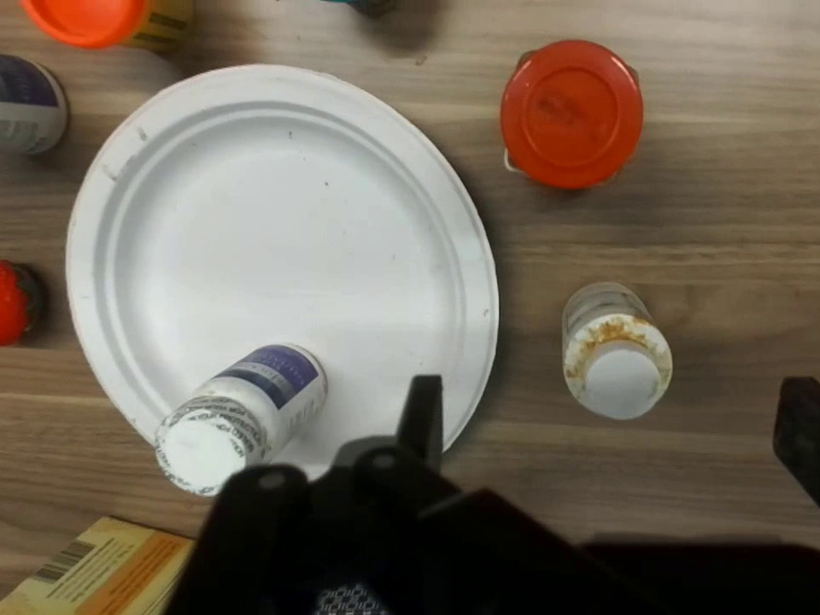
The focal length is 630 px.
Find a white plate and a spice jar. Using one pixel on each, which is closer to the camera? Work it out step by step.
White plate: pixel (276, 225), depth ≈ 31.5 cm
Spice jar: pixel (572, 99), depth ≈ 18.9 cm
Compare the depths: 18.9 < 31.5
Closer: spice jar
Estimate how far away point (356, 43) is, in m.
0.29
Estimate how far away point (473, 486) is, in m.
0.34
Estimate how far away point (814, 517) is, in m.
0.33
